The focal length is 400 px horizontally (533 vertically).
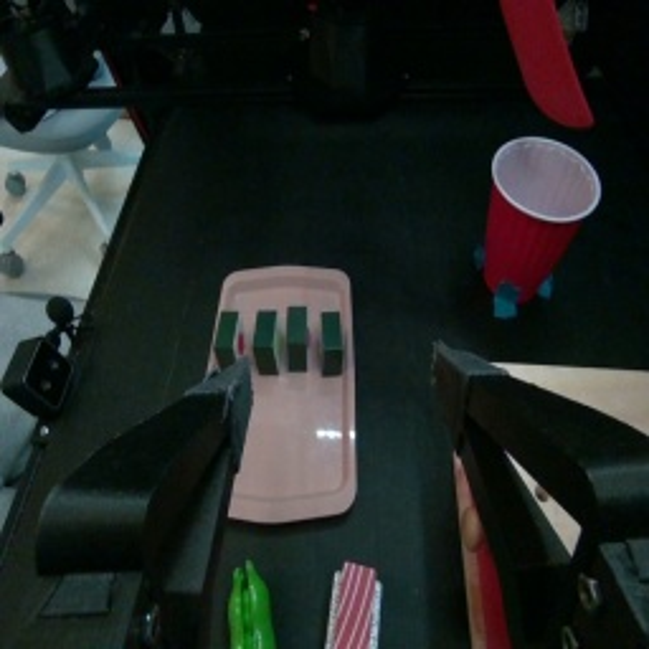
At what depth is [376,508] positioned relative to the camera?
1.140 feet

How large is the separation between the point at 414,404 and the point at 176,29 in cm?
67.0

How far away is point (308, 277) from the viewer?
1.542 ft

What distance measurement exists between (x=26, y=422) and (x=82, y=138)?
805 millimetres

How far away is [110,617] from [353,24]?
656mm

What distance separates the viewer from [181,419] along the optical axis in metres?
0.099

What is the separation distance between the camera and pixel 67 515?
0.232 ft

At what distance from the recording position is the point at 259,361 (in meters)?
0.400

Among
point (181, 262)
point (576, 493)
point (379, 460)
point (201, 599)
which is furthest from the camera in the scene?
point (181, 262)

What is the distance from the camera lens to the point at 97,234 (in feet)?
4.966

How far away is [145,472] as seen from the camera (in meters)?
0.079

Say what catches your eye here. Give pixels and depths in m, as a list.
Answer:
- cup [536, 216]: 0.377 m
- salmon tray [287, 470]: 0.364 m

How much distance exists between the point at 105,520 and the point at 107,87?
76.7cm

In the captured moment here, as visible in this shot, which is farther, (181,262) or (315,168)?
(315,168)

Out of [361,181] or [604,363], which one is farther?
[361,181]

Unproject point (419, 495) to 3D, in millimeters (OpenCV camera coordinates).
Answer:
(82, 115, 352)

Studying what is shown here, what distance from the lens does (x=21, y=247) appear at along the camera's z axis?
1490mm

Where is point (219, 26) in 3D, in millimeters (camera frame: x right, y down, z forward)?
(-195, -403, 717)
